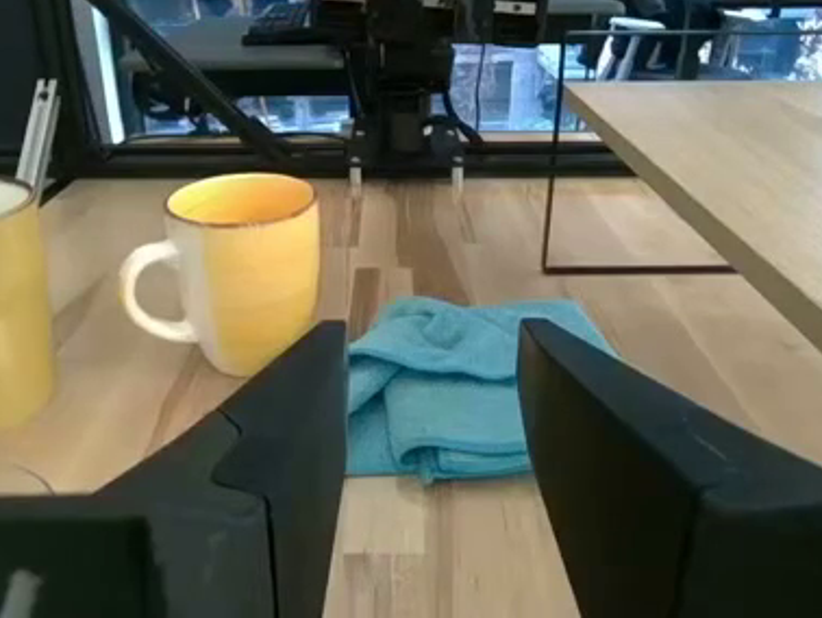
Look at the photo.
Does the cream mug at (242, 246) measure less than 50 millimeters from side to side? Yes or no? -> No
